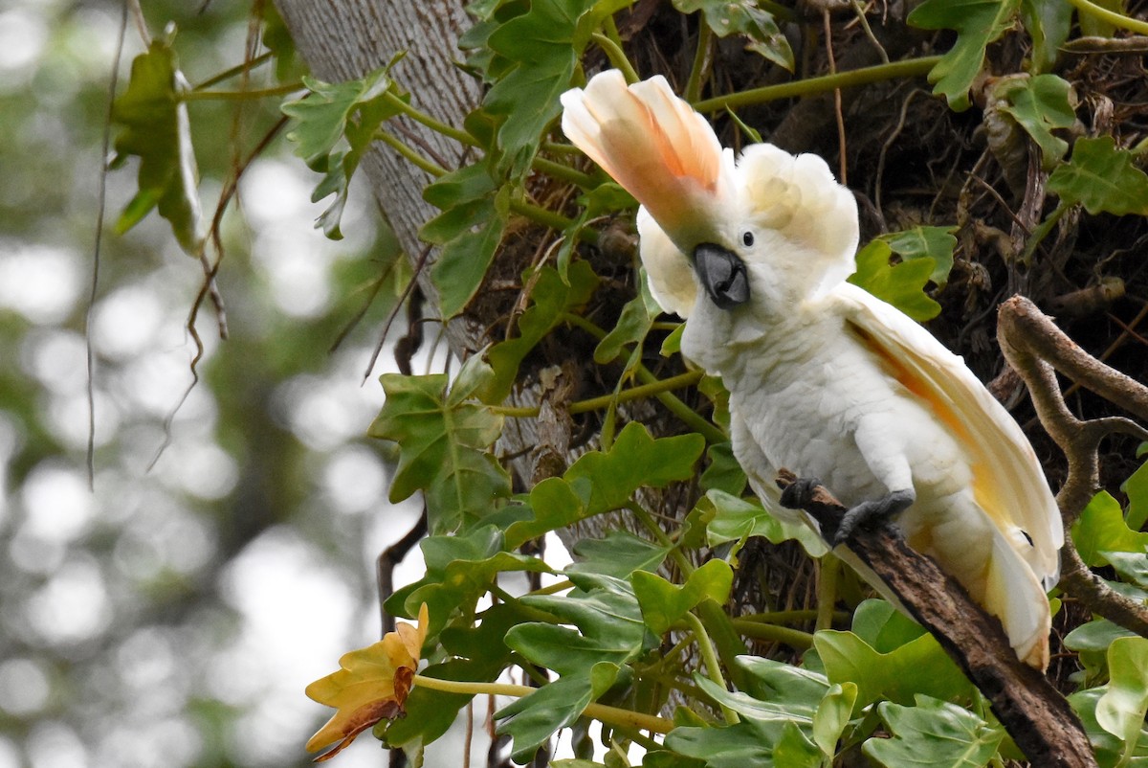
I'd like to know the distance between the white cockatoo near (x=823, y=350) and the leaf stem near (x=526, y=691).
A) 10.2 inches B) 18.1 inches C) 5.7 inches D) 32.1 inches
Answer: A) 10.2 inches
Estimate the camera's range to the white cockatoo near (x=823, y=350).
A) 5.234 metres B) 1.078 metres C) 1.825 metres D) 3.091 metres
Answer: B) 1.078 metres
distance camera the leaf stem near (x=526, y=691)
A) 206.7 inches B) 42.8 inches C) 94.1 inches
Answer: B) 42.8 inches
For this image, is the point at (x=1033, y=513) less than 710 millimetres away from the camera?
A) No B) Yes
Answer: A) No
